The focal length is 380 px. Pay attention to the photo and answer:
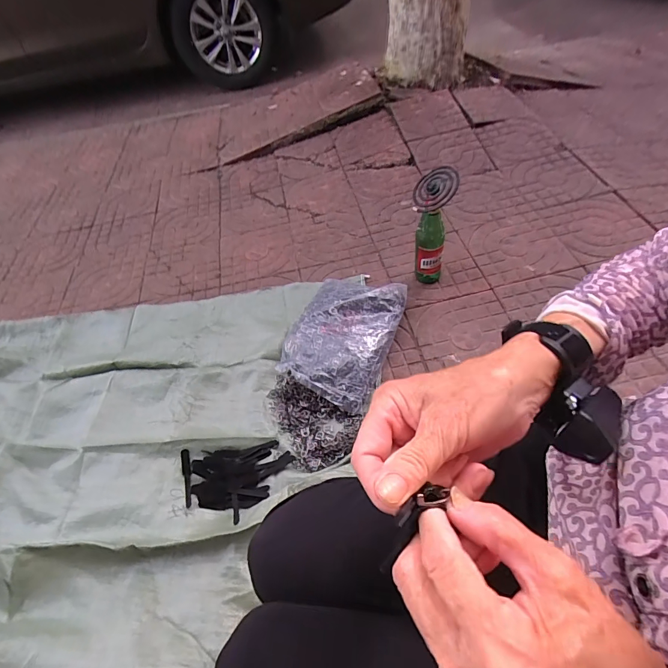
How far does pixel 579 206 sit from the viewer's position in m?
1.144

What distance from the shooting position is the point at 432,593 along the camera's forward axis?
0.580 ft

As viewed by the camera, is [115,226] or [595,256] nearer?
[595,256]

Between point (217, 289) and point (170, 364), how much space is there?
27.8 cm

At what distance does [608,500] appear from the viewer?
26.5 centimetres

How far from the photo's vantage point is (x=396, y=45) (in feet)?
5.270

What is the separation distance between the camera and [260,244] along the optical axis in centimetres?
120.1

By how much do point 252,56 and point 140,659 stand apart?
7.689 ft

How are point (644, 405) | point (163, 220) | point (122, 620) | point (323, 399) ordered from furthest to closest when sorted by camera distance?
point (163, 220)
point (323, 399)
point (122, 620)
point (644, 405)

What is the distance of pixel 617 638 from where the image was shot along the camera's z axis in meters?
0.160

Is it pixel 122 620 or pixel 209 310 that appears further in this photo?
pixel 209 310

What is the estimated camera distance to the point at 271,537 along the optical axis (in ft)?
1.273

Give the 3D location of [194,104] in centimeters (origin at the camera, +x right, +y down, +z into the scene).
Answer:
(-79.4, -131.2, 214.9)

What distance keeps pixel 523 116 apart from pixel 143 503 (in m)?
1.772

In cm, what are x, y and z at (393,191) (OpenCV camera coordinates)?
(20.6, -49.2, 129.9)

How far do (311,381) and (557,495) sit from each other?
1.890 ft

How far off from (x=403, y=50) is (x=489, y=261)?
1162 mm

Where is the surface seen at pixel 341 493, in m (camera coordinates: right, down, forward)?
(0.008, 0.171, 0.404)

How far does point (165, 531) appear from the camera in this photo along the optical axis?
2.297 feet

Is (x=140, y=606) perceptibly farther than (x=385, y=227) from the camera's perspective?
No

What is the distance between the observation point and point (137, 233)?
4.160ft

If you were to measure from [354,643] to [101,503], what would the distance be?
660mm

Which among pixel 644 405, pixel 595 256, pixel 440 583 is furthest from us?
pixel 595 256
